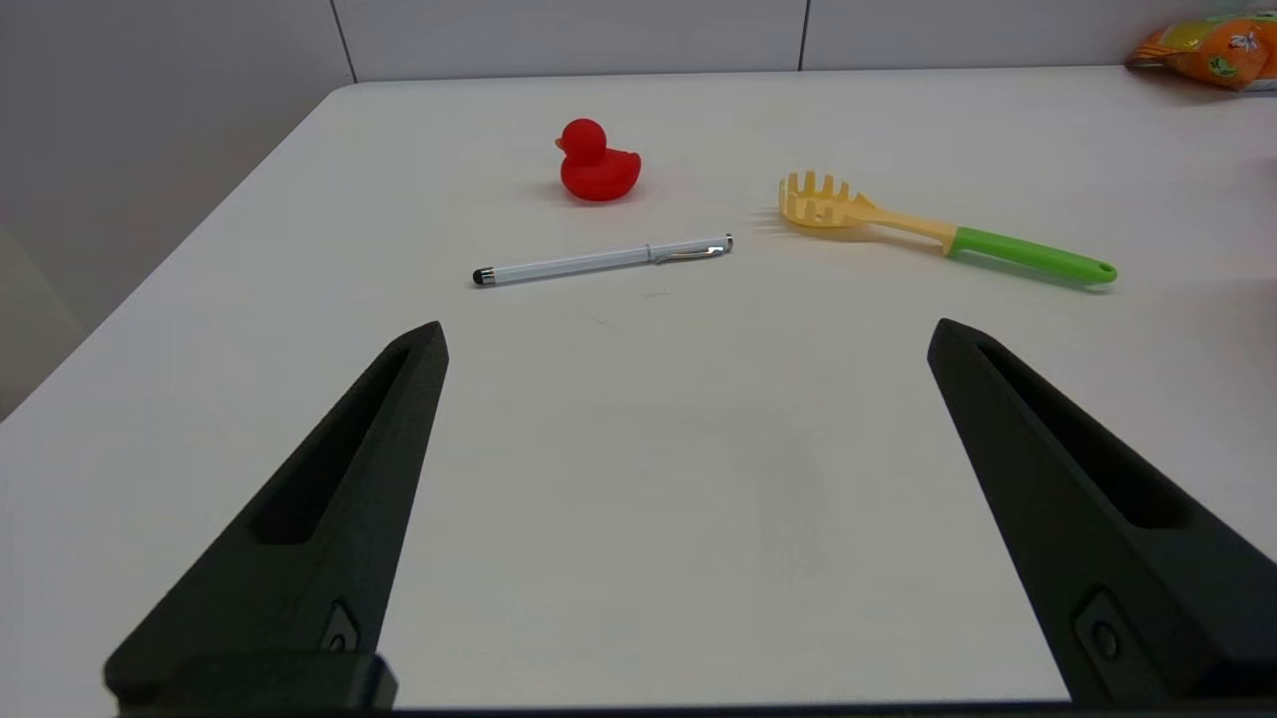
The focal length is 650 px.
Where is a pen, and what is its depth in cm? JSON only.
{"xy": [702, 247], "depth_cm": 35.2}
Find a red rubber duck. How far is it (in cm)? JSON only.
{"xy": [601, 171], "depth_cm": 38.9}
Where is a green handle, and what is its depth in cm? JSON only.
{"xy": [1044, 257], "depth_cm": 32.3}
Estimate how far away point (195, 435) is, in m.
0.259
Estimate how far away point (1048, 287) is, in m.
0.324
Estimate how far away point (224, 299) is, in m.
0.330
